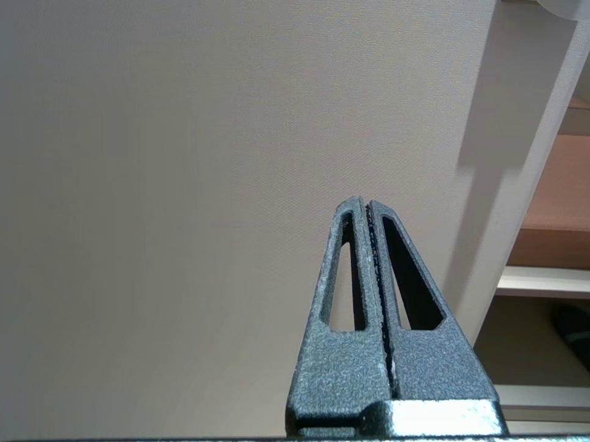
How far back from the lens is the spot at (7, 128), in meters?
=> The camera is 0.437 m from the spot at (7, 128).
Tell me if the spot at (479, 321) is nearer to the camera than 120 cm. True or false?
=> true
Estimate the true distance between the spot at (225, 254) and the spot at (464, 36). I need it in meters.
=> Roughly 0.359 m.
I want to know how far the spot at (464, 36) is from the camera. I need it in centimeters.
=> Close to 36.3 cm.
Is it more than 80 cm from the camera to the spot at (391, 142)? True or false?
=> false
